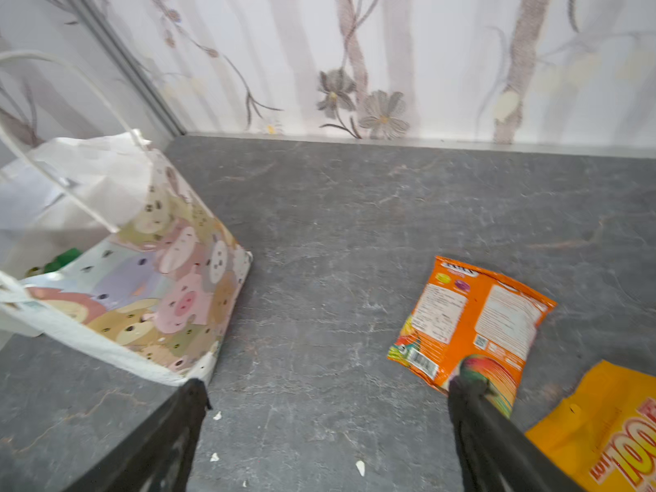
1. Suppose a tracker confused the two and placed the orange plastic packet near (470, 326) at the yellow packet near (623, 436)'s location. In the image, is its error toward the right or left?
Right.
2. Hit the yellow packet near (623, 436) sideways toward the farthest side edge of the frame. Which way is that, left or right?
Left.
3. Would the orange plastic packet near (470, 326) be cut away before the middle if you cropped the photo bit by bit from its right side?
Yes.
